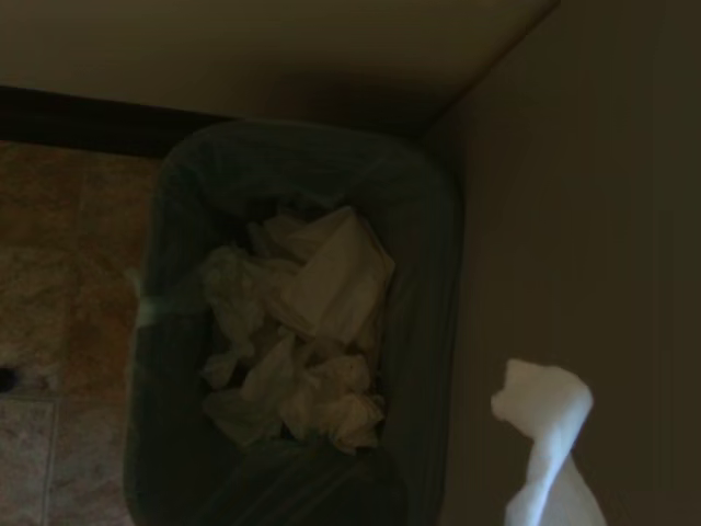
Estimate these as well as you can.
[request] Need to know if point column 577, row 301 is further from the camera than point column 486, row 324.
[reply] no
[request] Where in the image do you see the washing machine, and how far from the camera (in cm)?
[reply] I can't answer that: there isn't a washing machine in the photo.
